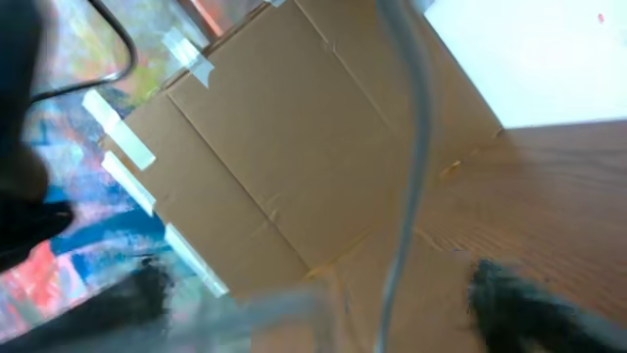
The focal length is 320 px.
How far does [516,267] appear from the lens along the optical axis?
0.387 m

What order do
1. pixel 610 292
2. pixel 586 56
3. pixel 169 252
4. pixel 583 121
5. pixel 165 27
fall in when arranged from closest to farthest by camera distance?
pixel 610 292 < pixel 586 56 < pixel 583 121 < pixel 165 27 < pixel 169 252

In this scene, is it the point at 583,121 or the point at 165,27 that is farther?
the point at 165,27

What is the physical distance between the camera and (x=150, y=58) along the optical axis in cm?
77.1

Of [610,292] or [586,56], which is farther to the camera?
[586,56]

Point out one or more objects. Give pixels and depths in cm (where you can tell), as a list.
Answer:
- taped cardboard box (265, 147): 79.2 cm
- pale cable (416, 147)

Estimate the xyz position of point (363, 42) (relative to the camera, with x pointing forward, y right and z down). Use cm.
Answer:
(77.2, 13.0, -32.1)

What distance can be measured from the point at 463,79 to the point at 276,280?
0.694 metres

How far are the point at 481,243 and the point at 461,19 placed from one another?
48.5cm

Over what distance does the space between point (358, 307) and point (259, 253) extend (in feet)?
1.130

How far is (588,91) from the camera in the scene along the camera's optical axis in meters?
0.525

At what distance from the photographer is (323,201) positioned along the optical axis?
31.72 inches

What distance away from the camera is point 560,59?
53.0 centimetres

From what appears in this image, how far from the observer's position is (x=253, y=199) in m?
0.804

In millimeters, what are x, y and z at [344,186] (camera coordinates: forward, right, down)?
(803, 85, 31)

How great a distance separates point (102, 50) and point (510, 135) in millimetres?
993

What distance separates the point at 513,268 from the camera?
39.0 centimetres

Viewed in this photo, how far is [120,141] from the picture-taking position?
0.787 meters
